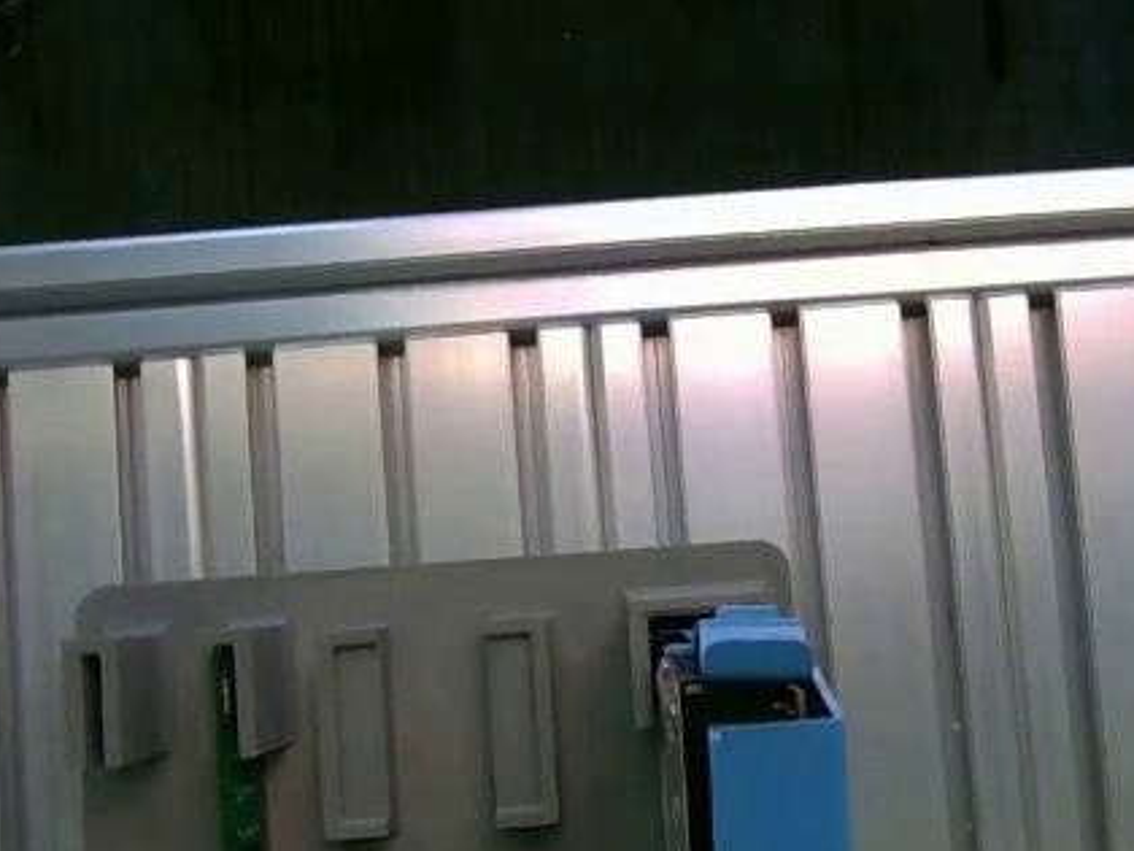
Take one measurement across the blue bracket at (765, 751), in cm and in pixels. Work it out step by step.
True size ≈ 2.0 cm
Edge pixels: (709, 756), (844, 745)
Size in pixels = √((844 − 709)² + (756 − 745)²) = 135 px
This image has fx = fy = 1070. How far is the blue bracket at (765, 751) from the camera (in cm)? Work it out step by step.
Depth = focal length × true size / size in pixels = 1070 × 2.0 / 135 = 15.9 cm
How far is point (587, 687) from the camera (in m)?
0.308
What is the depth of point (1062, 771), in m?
0.320
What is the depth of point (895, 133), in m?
1.159
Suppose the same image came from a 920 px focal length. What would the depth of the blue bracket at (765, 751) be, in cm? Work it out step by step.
Depth = focal length × true size / size in pixels = 920 × 2.0 / 135 = 13.6 cm
